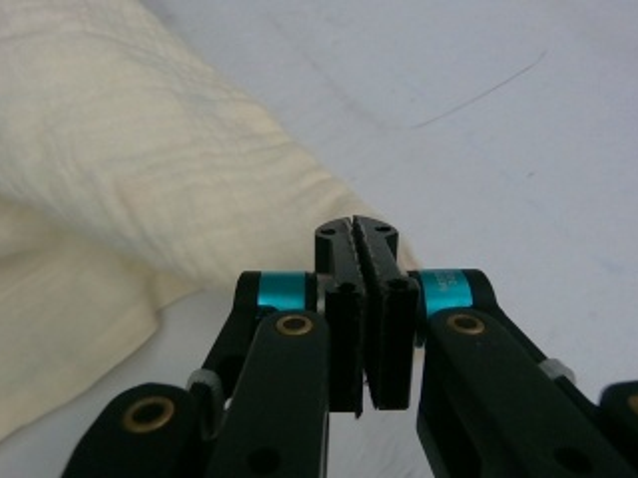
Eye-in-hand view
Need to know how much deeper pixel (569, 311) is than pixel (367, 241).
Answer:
about 9.8 centimeters
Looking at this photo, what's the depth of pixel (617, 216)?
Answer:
about 22.2 centimeters
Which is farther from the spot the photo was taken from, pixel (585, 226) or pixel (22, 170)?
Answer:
pixel (585, 226)
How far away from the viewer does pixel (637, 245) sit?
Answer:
about 21.4 centimeters
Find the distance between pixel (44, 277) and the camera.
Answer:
about 18.3 centimeters
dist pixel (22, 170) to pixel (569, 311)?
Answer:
about 23.5 centimeters
